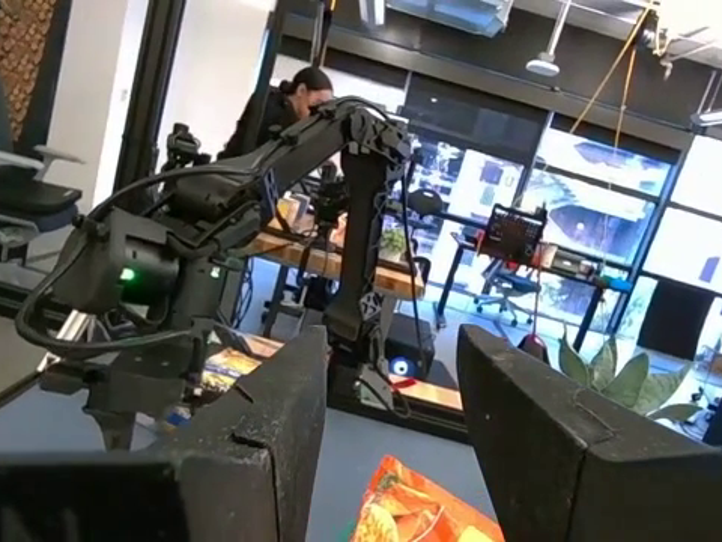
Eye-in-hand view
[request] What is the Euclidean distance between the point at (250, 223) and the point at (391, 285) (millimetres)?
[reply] Looks like 1187 millimetres.
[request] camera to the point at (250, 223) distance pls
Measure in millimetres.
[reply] Roughly 406 millimetres from the viewpoint.
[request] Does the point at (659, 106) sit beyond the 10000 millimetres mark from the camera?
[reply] no
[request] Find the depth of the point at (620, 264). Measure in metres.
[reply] It's 4.360 metres away.
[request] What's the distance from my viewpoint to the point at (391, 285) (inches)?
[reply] Maybe 62.0 inches.
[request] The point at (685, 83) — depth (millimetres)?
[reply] Maybe 4053 millimetres.
